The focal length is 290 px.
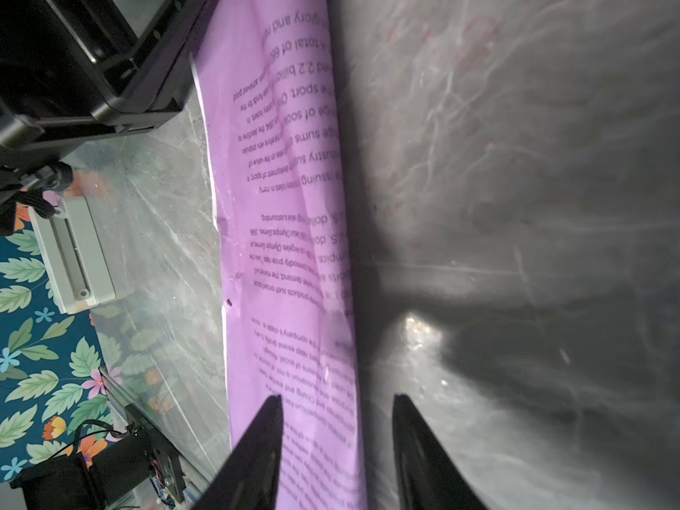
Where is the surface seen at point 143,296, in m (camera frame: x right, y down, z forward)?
(-0.224, 0.044, 0.315)

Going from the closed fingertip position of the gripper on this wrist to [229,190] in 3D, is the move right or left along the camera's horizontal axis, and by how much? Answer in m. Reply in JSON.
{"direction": "left", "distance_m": 0.058}

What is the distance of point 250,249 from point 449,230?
0.104 meters

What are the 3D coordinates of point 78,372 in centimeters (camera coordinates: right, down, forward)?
(-55.9, 23.4, 58.8)

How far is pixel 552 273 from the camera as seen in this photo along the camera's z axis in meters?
0.082

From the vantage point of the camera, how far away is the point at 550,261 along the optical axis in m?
0.082

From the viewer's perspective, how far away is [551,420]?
0.091 metres

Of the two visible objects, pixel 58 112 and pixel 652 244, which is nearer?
pixel 652 244

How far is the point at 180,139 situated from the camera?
0.189 metres

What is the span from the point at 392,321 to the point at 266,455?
0.208 ft

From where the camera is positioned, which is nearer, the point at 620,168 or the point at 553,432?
the point at 620,168

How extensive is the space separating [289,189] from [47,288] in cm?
73.1

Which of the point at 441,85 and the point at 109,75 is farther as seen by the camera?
the point at 109,75

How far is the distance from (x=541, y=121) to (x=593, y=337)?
56mm

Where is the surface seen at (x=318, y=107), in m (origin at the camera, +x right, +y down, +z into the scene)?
(-0.008, -0.049, 0.099)

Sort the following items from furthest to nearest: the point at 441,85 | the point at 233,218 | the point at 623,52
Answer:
the point at 233,218, the point at 441,85, the point at 623,52

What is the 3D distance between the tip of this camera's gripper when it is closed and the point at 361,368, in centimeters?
3.9

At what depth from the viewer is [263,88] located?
0.390 feet

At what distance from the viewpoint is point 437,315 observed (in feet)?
0.345

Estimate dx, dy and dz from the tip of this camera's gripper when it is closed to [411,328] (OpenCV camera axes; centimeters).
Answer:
(3.1, -2.2, 1.7)

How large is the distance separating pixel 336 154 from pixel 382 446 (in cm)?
12.5

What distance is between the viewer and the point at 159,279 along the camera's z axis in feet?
0.883

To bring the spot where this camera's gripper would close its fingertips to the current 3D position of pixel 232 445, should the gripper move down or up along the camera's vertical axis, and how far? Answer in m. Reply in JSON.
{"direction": "down", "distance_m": 0.099}

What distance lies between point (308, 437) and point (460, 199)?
132 millimetres

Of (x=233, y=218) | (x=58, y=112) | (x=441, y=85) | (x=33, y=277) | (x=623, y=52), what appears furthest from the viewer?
(x=33, y=277)

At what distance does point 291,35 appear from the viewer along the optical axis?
95 mm

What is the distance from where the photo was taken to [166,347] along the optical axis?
301 mm
